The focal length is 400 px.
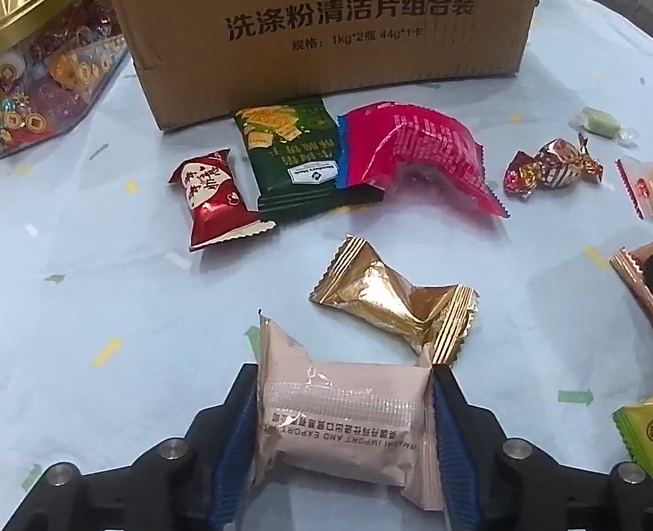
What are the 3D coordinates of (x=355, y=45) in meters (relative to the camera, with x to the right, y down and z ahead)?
(0.014, -0.119, 0.194)

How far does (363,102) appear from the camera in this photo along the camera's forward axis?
21.5 centimetres

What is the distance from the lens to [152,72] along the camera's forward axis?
0.178 meters

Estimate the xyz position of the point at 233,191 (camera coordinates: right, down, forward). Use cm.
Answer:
(-3.8, -3.0, 16.0)

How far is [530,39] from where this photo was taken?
263 mm

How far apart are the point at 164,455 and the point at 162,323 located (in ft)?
0.261

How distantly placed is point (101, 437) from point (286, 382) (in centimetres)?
8.0

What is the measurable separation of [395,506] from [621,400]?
90 mm

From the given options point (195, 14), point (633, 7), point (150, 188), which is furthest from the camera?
point (633, 7)

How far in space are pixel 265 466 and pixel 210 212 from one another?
0.097m

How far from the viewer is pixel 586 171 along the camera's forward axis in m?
0.165

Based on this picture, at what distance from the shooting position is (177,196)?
0.184m

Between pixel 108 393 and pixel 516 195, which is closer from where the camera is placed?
pixel 108 393

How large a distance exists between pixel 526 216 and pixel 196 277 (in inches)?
5.60

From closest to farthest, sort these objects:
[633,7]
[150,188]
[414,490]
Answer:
[414,490], [150,188], [633,7]

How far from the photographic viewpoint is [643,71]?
9.52 inches

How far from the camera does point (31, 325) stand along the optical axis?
149 mm

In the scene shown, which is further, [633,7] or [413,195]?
[633,7]

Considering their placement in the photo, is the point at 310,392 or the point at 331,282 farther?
the point at 331,282

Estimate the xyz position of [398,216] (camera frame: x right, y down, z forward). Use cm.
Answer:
(3.0, -2.1, 16.5)

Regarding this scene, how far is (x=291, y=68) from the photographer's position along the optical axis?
0.650ft

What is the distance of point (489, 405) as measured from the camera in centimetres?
11.8

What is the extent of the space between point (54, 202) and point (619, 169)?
1.060ft
